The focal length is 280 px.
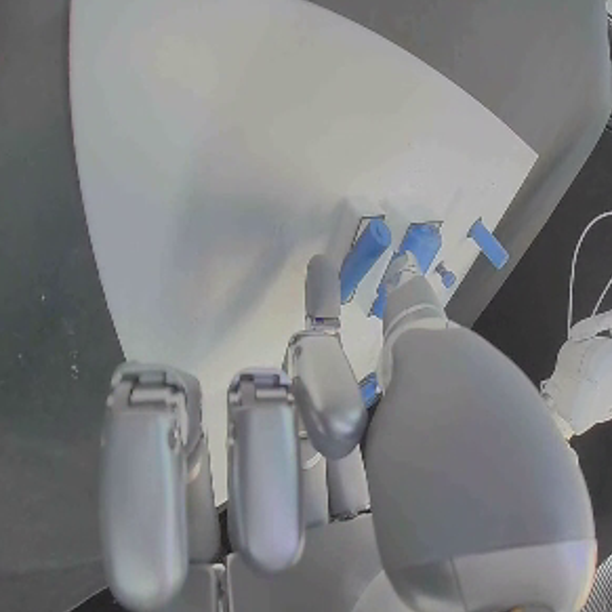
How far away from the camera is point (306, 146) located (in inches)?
4.35

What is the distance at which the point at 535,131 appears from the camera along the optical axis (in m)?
0.204

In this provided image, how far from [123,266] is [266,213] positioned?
0.194 feet

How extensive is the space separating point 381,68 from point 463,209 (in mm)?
154

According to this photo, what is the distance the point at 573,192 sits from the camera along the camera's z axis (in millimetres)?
456

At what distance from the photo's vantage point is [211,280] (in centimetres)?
12.5

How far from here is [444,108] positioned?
5.22 inches

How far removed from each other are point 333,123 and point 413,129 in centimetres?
5.2

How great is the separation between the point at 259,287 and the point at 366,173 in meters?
0.070

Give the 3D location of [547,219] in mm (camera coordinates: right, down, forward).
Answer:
(569, -192, 512)

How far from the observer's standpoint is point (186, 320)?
0.129 meters

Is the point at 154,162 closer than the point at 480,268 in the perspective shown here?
Yes

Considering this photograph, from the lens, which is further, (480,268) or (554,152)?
(480,268)

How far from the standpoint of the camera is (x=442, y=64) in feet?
0.374

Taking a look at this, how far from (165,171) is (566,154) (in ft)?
1.727

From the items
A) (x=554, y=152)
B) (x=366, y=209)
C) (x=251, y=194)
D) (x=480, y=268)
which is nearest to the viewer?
(x=251, y=194)

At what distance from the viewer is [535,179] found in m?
0.285

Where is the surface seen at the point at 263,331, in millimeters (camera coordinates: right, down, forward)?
(-25, 12, 170)

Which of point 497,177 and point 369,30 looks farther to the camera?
point 497,177

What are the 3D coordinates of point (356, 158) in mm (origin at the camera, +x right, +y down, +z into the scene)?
(22, -56, 128)

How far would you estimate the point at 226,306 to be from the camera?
14.0cm

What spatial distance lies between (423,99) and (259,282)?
0.364ft

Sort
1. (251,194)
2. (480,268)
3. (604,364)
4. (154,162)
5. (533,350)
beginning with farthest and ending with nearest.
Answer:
(533,350) → (480,268) → (604,364) → (251,194) → (154,162)
